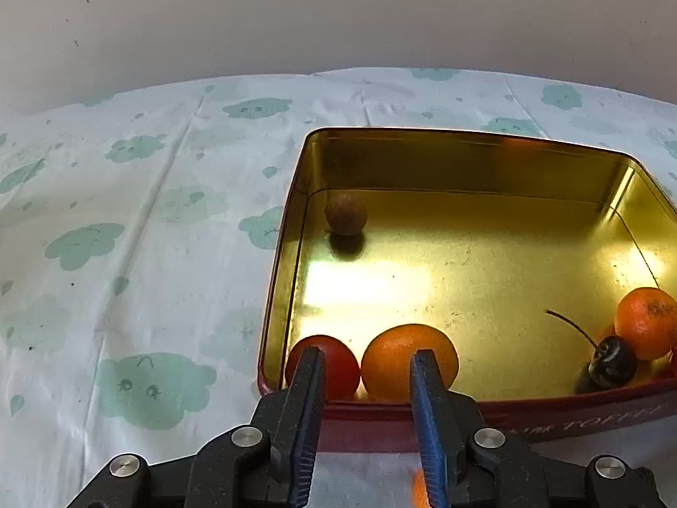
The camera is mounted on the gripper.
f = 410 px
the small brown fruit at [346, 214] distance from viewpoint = 9.2 inches
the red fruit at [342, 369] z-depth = 6.3 inches
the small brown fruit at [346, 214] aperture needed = 1.0 inches
